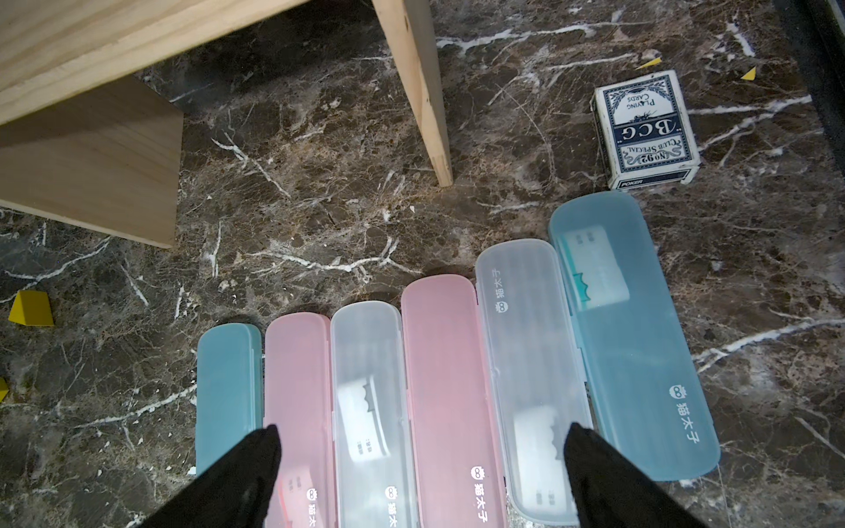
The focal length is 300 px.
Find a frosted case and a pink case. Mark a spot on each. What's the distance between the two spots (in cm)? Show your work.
Frosted case: pixel (535, 356), depth ~ 26.0 cm
Pink case: pixel (450, 402), depth ~ 27.0 cm
Gap in the image plane ~ 8.4 cm
Depth gap = 27.0 - 26.0 = 1.0 cm
Straight-line distance = sqrt(gap in the image plane**2 + depth gap**2) = sqrt(8.4**2 + 1.0**2) = 8.5 cm
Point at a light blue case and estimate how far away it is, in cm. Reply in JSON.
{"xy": [649, 404], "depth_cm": 23.1}
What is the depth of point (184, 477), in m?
0.34
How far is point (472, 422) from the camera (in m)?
0.26
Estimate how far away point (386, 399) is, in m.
0.29
